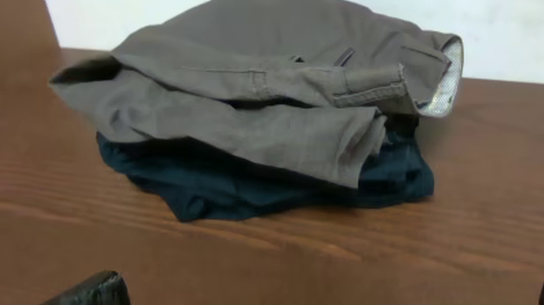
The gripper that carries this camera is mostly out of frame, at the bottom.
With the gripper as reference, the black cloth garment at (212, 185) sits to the left.
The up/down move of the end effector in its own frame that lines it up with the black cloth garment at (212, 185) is 111 millimetres down.
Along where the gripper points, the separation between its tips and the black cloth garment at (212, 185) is 219 millimetres.
